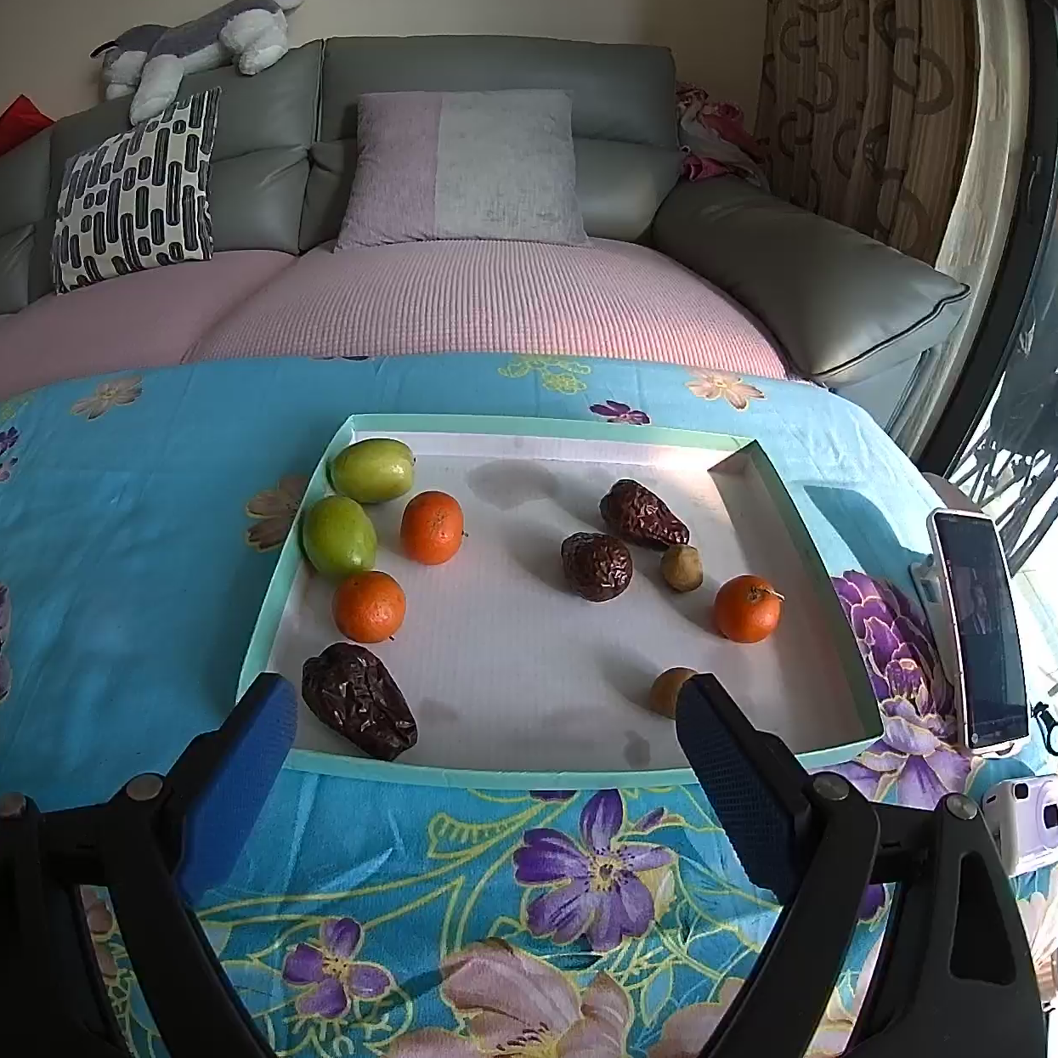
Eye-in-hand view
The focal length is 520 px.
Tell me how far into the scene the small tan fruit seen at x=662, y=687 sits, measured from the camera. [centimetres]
21.5 centimetres

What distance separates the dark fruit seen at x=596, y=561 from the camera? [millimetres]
248 millimetres

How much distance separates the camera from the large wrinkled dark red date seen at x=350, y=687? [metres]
0.200 metres

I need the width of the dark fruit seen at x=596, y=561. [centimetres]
3.5 centimetres

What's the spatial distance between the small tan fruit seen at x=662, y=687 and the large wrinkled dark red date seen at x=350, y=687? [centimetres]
13.4 centimetres

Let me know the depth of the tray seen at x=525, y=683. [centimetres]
23.5 centimetres

